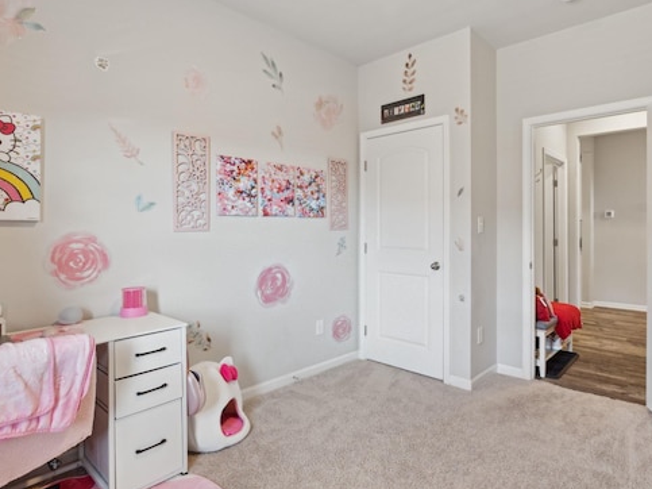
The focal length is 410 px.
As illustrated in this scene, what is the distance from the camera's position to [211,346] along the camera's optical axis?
267 centimetres

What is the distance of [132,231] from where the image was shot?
7.70 feet

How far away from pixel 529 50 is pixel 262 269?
2605 mm

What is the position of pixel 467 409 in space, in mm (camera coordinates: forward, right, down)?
(2563, 926, 1075)

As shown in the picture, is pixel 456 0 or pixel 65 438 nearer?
pixel 65 438

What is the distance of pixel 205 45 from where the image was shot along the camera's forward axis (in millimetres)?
2608

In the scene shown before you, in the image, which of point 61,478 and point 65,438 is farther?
point 61,478

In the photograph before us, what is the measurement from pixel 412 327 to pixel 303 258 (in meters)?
1.05

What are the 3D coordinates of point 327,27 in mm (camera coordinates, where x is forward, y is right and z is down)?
(2919, 19, -1559)

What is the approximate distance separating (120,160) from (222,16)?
1164 mm

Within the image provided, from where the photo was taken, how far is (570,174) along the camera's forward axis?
5064mm

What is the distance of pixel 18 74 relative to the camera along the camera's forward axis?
2.00m

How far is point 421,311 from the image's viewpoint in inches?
126

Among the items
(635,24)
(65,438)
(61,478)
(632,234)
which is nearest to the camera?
(65,438)

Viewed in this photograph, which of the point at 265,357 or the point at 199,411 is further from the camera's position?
the point at 265,357

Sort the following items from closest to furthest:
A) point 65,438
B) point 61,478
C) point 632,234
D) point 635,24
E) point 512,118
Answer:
point 65,438
point 61,478
point 635,24
point 512,118
point 632,234

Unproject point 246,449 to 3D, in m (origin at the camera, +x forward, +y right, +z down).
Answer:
(2.24, -0.42, 1.09)

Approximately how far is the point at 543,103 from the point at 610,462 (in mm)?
2378

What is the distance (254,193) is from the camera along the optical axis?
2.86 metres

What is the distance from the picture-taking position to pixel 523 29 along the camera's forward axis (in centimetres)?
279

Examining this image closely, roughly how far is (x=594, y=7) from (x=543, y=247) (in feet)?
7.82

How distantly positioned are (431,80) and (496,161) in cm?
83

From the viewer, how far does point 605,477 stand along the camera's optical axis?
5.91 ft
